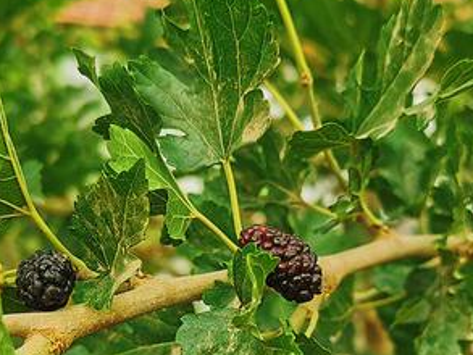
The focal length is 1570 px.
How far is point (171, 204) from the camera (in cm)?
38.7
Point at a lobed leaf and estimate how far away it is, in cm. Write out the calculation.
Position in the image: (112, 228)
Opposite edges: (99, 309), (123, 171)
Apparent span = √((123 − 99)² + (309 − 171)²) = 140 px
Real span ≈ 3.2 cm
Depth = focal length × real span / apparent span = 1570 × 3.2 / 140 = 35.9 cm
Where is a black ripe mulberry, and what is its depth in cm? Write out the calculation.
Position in the image: (291, 262)
Opposite edges: (255, 226), (315, 294)
Apparent span = √((315 − 255)² + (294 − 226)²) = 91 px
Real span ≈ 2.2 cm
Depth = focal length × real span / apparent span = 1570 × 2.2 / 91 = 38.0 cm
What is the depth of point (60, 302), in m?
0.367
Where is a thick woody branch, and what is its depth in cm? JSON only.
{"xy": [86, 321], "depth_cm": 36.0}
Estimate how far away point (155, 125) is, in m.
0.392
